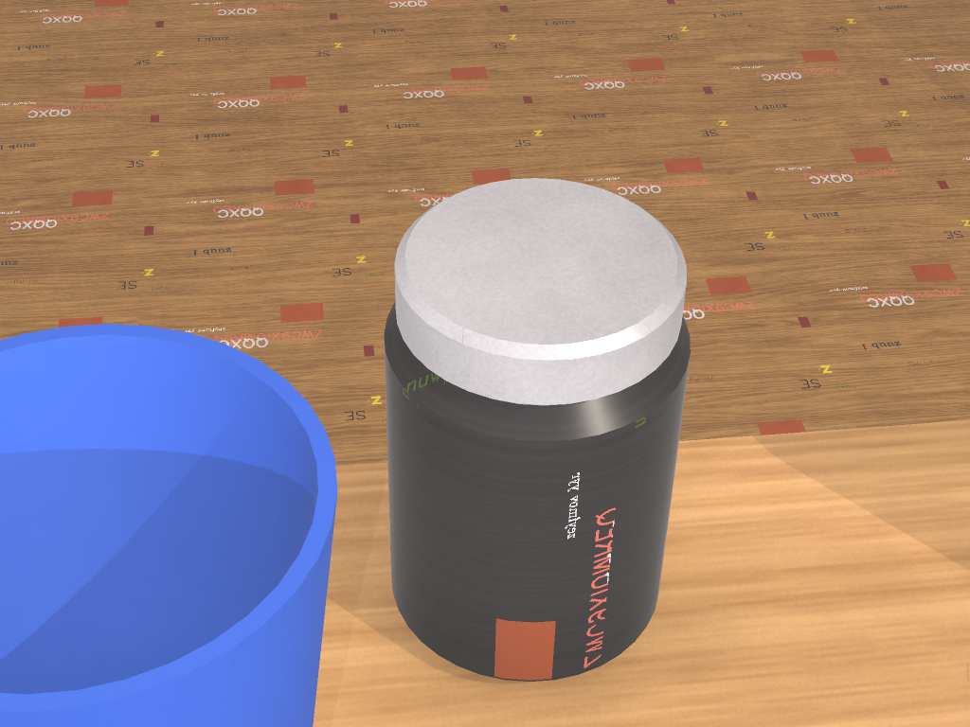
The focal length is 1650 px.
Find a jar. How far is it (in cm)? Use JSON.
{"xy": [533, 424], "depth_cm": 30.9}
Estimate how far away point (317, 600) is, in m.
0.26
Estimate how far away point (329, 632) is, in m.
0.37
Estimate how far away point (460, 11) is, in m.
2.14
